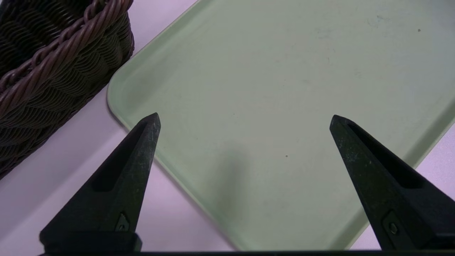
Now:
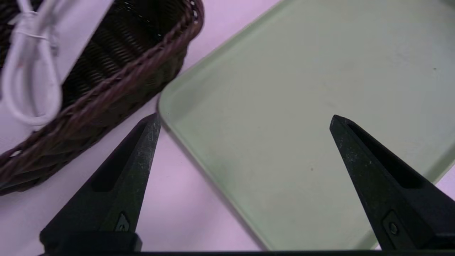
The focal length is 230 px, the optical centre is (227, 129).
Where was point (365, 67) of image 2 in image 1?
[342, 35]
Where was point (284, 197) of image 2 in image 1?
[257, 191]
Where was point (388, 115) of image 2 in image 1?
[369, 88]
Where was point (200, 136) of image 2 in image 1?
hidden
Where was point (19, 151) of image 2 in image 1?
out of view
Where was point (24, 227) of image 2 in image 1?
out of view
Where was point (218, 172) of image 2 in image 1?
[181, 169]
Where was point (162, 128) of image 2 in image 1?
[116, 122]
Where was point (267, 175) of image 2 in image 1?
[237, 167]
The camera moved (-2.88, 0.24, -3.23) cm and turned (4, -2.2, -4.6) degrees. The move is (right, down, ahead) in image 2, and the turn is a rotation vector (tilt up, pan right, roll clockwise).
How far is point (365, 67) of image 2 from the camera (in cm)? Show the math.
Same point in image 1: (342, 35)
Lens distortion: small
With the camera's turn undone = (342, 35) rotated by (-4, 2.2, 4.6) degrees = (357, 61)
Disparity in x = 357 − 365 = -8 px, too small to triangulate
Depth by eye ≈ 27.6 cm
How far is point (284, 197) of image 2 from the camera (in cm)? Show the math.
Same point in image 1: (257, 191)
Lens distortion: small
With the camera's turn undone = (257, 191) rotated by (-4, 2.2, 4.6) degrees = (261, 212)
Disparity in x = 261 − 284 = -23 px
Pixels from centre = 261 − 227 = 34 px
Depth = (focal length × move right − pixels from centre × move ahead) ÷ disparity = (230 × (-2.88) − 34 × (-3.23)) ÷ (-23) = (-662.4 − (-109.82)) ÷ (-23) = -552.58 ÷ (-23) = 24.0 cm
